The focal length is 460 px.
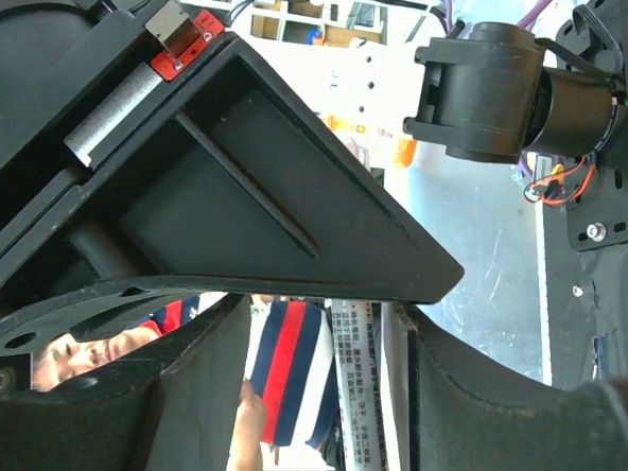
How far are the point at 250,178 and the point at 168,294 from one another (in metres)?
0.051

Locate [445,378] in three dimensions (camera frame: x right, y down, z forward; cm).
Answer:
(2.1, 2.3, 7.3)

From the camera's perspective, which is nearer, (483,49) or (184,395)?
(184,395)

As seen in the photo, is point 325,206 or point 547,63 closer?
point 325,206

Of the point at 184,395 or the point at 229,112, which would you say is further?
the point at 229,112

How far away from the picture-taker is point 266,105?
0.118m

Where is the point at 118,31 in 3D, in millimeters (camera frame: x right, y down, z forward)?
(-45, -47, 106)

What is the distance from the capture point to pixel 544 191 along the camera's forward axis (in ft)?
1.265

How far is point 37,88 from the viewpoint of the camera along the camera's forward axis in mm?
107

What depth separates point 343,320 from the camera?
143 millimetres

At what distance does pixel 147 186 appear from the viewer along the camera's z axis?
119mm

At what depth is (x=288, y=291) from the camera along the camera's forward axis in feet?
0.374

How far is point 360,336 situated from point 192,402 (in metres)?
0.067

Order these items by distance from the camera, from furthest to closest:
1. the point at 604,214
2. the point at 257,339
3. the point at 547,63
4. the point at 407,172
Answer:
the point at 257,339
the point at 407,172
the point at 547,63
the point at 604,214

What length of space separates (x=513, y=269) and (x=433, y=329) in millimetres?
378

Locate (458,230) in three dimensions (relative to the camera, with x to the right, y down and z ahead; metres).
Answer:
(0.181, -0.006, 0.560)

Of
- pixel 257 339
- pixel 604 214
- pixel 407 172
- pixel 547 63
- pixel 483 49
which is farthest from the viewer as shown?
pixel 257 339

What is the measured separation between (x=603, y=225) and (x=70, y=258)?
0.339m

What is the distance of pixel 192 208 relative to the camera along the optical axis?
0.391 feet

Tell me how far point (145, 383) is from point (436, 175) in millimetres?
615

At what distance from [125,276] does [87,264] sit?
17mm

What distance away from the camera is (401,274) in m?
0.113

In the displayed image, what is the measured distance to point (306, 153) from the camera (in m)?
0.117
